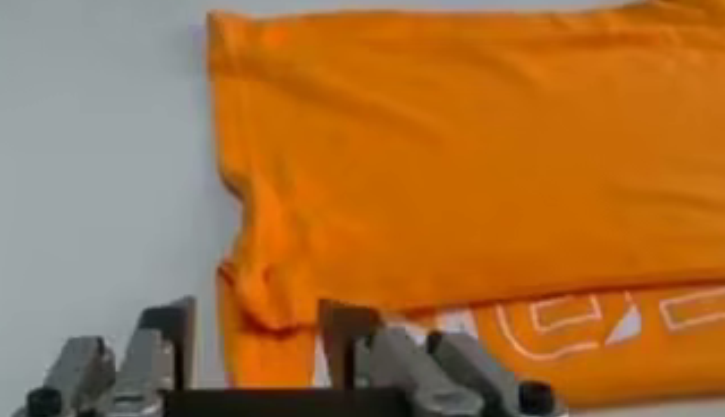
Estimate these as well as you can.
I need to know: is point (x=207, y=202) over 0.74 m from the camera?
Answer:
No.
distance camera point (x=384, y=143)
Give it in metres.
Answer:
0.39 m.
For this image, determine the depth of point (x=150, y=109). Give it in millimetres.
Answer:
399 mm.
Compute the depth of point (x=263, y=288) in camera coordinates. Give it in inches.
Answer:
11 in.
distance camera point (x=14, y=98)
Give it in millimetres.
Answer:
396 mm.
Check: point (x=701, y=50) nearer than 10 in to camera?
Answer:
No.
